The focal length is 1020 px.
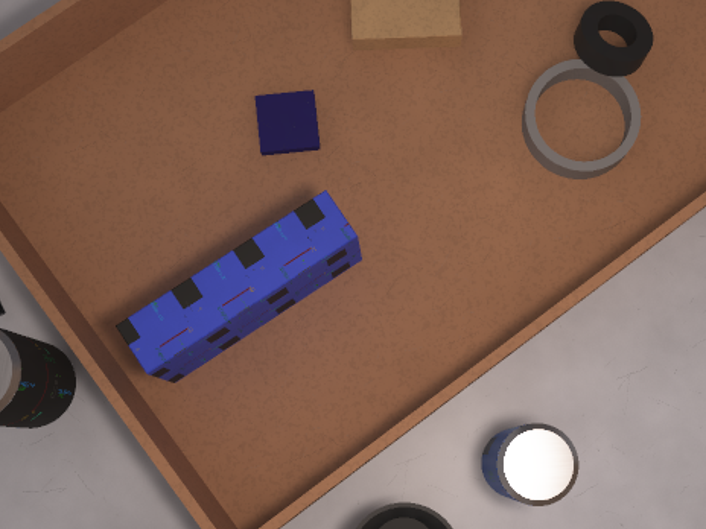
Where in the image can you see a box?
(242, 291)

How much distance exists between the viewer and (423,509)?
26.71 inches

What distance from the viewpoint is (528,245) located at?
31.28 inches

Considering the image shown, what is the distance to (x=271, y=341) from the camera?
2.590 ft

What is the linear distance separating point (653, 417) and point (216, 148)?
1.321ft

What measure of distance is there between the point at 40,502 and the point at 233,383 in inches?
6.59

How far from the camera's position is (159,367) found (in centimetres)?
70.4

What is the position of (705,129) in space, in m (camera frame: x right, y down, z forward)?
(0.284, -0.109, 0.806)

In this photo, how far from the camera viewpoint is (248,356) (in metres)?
0.788

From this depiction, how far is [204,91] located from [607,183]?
0.329 m

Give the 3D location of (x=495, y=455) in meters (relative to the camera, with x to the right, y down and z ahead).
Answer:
(0.093, 0.126, 0.659)

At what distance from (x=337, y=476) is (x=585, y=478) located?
20.1 cm

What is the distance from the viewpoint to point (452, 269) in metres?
0.794

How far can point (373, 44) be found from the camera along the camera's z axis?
2.689 ft

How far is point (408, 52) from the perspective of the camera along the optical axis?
829 mm
